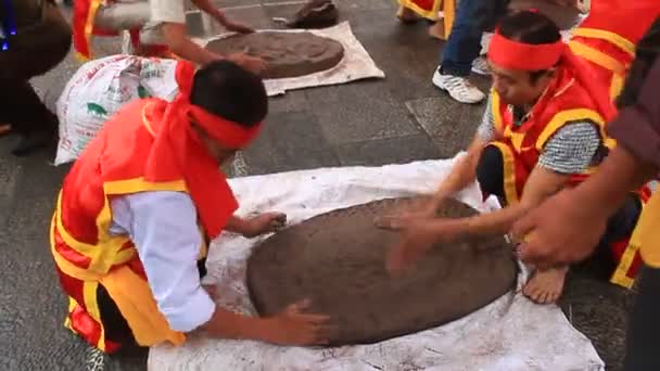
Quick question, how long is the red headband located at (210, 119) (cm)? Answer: Around 28.0 centimetres.
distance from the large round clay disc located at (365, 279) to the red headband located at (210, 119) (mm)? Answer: Around 881 millimetres.
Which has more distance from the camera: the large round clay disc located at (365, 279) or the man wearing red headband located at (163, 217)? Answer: The large round clay disc.
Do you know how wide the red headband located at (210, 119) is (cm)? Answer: Around 4.8 centimetres.
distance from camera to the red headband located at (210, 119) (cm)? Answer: Around 304.9 centimetres.
